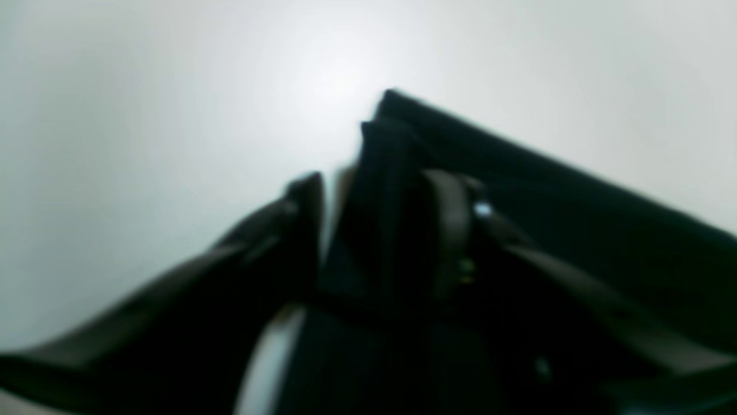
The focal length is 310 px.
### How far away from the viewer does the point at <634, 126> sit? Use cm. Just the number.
17.8

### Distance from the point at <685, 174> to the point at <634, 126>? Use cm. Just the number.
4.6

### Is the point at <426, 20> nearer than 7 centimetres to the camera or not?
No

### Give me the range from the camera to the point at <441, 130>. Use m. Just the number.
0.147

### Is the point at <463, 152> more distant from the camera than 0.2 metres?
No

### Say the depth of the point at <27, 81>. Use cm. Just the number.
11.6

